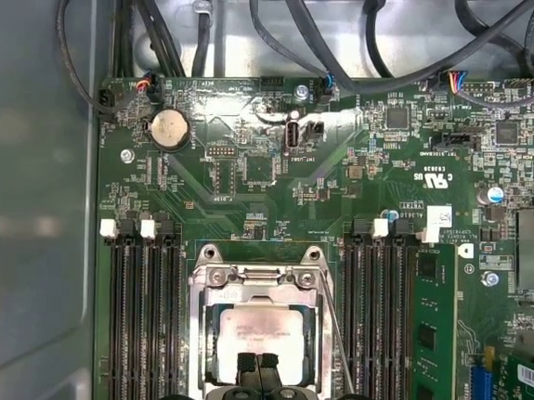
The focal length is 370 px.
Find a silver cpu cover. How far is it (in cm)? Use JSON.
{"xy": [256, 308], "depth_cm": 19.0}
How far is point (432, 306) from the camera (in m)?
0.173
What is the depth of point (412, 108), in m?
0.198
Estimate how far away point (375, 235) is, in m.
0.179
